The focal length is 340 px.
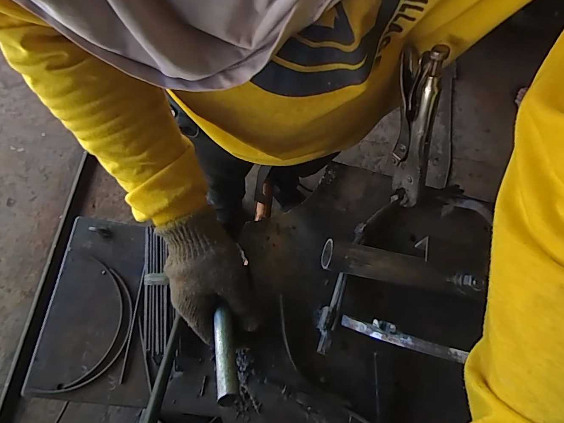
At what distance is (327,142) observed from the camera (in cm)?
37.7

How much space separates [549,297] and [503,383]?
64mm

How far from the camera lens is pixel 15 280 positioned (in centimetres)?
108.5

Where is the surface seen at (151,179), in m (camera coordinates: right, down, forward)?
(-0.120, -0.029, 0.313)

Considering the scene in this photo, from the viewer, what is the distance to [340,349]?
0.379 meters

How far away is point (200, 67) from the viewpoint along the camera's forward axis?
0.244 metres

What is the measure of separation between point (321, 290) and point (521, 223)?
21.2 centimetres

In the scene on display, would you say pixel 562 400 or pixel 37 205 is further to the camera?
pixel 37 205

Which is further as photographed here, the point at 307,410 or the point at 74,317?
the point at 74,317

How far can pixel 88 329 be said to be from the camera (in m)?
0.614

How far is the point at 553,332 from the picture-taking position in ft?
0.659

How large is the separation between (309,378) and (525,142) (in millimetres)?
292

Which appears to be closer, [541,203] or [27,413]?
[541,203]

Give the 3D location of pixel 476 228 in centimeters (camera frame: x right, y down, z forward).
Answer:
(24.0, 2.0, 42.5)

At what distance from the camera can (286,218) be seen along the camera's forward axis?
396 mm

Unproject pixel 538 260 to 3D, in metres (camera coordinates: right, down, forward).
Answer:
(0.157, 0.030, 0.212)

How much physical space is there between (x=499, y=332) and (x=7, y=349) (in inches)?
52.16

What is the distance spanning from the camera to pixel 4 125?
1.237 metres

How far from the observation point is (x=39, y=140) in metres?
1.227

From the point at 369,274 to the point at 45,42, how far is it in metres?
0.344

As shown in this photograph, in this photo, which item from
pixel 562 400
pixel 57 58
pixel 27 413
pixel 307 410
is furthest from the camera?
pixel 27 413

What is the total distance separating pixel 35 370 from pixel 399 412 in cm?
58.6

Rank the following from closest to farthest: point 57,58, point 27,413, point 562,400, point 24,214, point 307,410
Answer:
point 562,400
point 57,58
point 307,410
point 27,413
point 24,214
